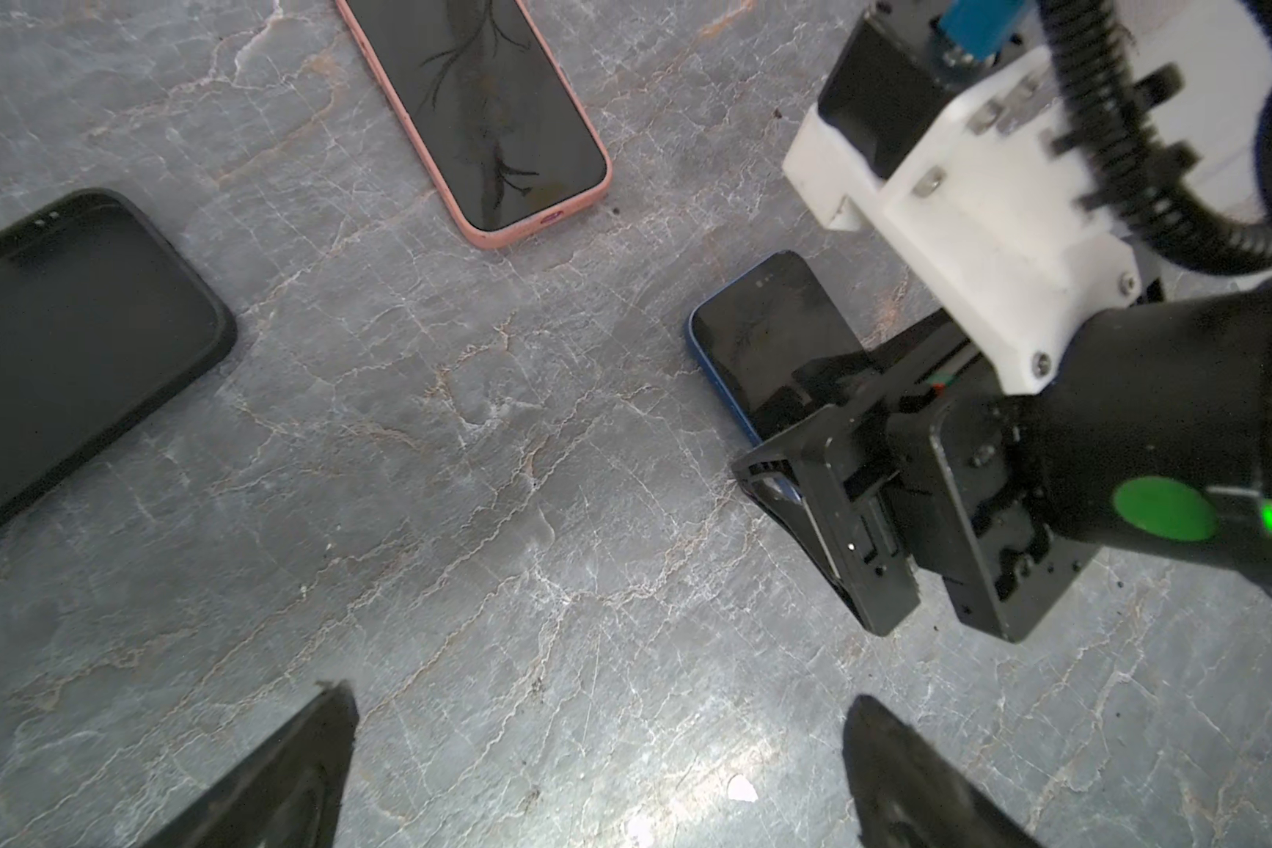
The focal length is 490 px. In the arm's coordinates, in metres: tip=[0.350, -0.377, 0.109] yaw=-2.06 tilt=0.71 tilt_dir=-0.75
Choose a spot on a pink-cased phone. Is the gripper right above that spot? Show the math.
Pink-cased phone: at (487, 240)
Spot straight below the gripper: (539, 634)
Gap right in the picture ≈ -0.025 m
Gap up in the picture ≈ 0.149 m
Picture right, in the arm's axes = (cos(yaw), sin(yaw)) = (cos(-2.06), sin(-2.06)) = (-0.470, -0.883)
Picture up, in the arm's axes = (-sin(yaw), cos(yaw)) = (0.883, -0.470)
Move = gap right * picture right + gap up * picture up = -0.025 * (-0.470, -0.883) + 0.149 * (0.883, -0.470) = (0.143, -0.048) m
New position = tip + move = (0.350, -0.377) + (0.143, -0.048) = (0.493, -0.425) m
Length of the move = sqrt(0.143^2 + (-0.048)^2) = 0.151 m
Lined up (within 0.02 m)? 0.151 >= 0.02, so no
